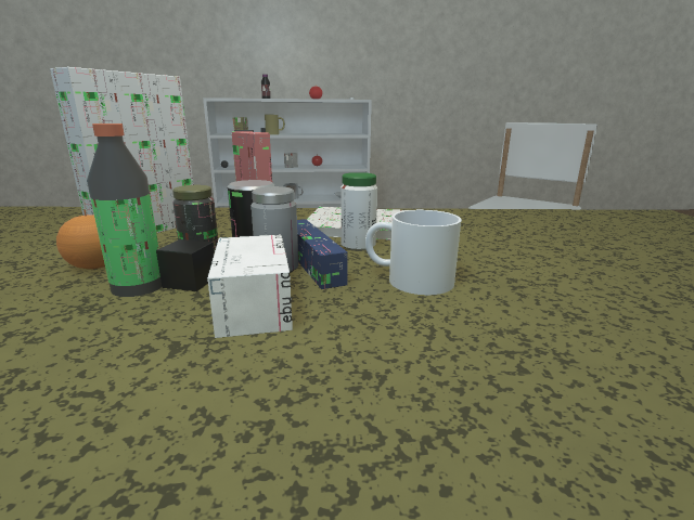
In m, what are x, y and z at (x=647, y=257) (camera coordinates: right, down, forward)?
(0.485, -0.004, 0.647)

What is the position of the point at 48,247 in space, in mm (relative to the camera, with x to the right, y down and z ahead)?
(-503, -21, 676)

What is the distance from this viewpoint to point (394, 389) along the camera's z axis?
33.5 cm

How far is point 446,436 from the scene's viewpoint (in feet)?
0.941

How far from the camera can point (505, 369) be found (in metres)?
0.361

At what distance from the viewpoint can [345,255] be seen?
518mm

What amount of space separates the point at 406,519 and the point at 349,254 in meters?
0.455

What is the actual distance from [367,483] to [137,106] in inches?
27.33

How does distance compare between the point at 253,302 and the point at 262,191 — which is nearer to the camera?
the point at 253,302

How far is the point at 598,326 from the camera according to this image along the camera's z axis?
1.429 ft

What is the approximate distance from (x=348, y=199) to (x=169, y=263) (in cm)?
27.9

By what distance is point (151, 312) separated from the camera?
460mm

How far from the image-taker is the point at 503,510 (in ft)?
0.765

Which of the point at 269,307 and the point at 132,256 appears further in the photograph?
the point at 132,256

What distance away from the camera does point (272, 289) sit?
1.323ft

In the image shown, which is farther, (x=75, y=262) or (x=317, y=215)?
(x=317, y=215)

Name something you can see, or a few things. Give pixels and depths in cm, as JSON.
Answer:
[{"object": "bottle", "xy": [123, 216], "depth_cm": 46.6}, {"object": "jar", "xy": [195, 213], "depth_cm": 60.8}, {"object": "box", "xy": [249, 286], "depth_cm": 39.7}]

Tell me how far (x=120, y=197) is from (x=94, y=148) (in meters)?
0.250
